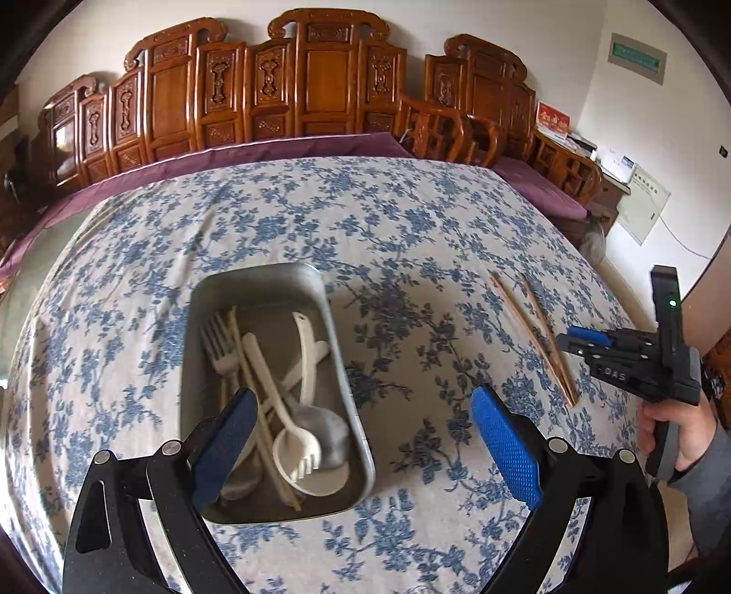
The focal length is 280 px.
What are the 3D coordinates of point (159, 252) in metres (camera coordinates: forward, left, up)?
(0.326, 0.302, 0.086)

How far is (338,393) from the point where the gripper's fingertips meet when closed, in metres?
0.112

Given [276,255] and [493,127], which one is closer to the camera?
[276,255]

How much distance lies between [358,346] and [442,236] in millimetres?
238

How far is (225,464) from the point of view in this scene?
7.7 cm

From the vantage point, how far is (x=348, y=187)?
1.568 ft

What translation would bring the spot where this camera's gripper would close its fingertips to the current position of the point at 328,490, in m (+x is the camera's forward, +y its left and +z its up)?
(0.025, 0.024, -0.082)

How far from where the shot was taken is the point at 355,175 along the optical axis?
0.516m

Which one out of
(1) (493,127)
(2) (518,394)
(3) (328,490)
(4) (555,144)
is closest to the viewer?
(3) (328,490)

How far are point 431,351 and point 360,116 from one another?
1170mm

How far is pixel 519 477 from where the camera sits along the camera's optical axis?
0.066 meters

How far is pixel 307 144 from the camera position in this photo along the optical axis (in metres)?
0.927

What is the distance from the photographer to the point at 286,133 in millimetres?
1002

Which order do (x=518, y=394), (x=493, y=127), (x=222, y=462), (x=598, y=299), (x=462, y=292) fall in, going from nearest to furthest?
(x=222, y=462)
(x=518, y=394)
(x=462, y=292)
(x=598, y=299)
(x=493, y=127)

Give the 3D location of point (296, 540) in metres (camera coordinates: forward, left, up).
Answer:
(0.151, 0.050, -0.168)

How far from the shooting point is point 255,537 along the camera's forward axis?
146 mm

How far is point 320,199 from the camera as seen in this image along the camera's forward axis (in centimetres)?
43.9

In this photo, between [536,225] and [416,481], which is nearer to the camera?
[416,481]

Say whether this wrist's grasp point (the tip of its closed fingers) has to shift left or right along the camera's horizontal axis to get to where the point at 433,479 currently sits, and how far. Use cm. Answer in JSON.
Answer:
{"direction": "right", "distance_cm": 5.6}

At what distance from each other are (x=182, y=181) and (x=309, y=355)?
539 millimetres

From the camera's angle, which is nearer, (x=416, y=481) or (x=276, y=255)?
(x=416, y=481)

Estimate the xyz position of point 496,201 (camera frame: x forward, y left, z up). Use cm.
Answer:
(53.1, -28.5, 23.9)

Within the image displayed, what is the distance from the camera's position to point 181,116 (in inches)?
31.42

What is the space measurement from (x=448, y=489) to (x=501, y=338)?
0.579 feet

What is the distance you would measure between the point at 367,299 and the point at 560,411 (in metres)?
0.252

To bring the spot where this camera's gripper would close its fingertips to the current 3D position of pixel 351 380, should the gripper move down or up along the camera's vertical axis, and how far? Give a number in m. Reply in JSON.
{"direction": "down", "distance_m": 0.027}

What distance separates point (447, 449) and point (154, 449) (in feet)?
0.842
